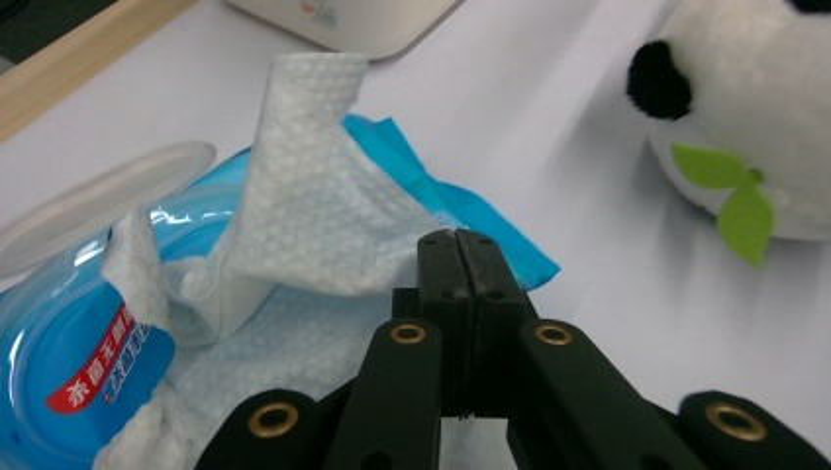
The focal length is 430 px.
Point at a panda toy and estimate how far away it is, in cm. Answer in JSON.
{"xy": [728, 85], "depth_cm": 16.4}
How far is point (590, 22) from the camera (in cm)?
30.0
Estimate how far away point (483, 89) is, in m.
0.267
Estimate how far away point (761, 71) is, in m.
0.157
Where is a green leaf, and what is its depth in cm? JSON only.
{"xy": [749, 216], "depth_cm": 17.1}
